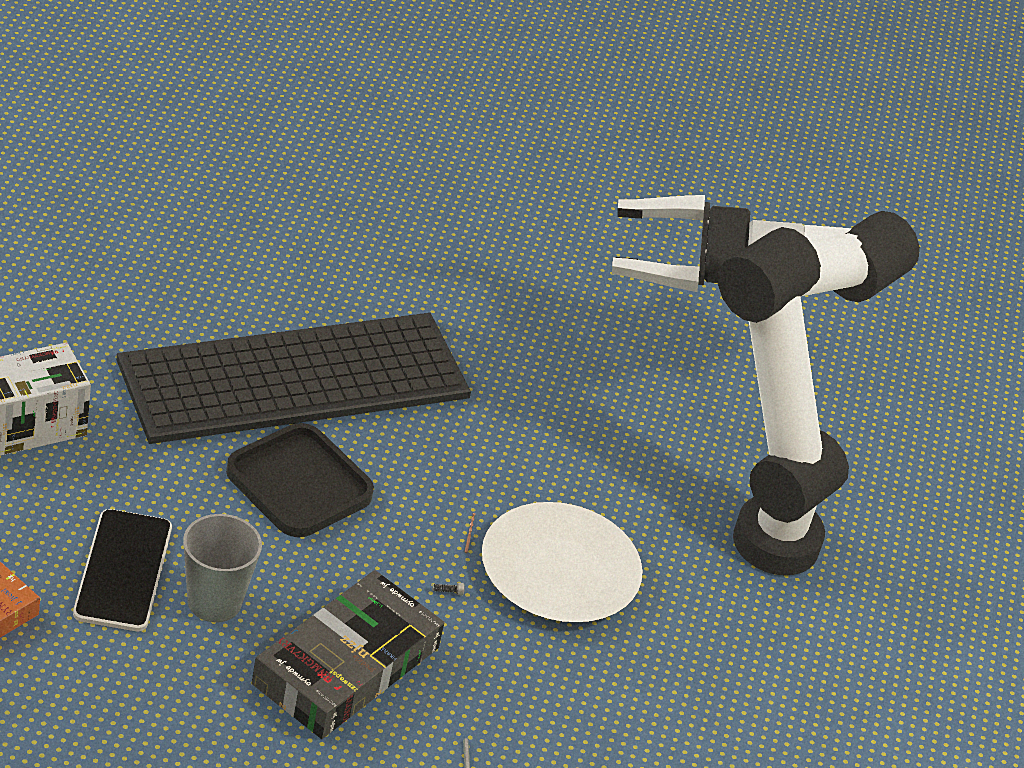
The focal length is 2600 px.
How far back from the lens is the tray @ <299, 480>? Round it.
2.7 m.
Checking: how far is the box @ <347, 653> from my camera right now? Round it.
2.5 m.
Estimate how far from the lens the bolt @ <449, 588> is. Round it.
2.6 m.
The keyboard @ <290, 377> is how far from the camera? Round it.
2.8 m.
Estimate depth: the point at <420, 161>. Round it.
3.1 m.
Estimate depth: the point at <909, 257>. Round it.
2.7 m.
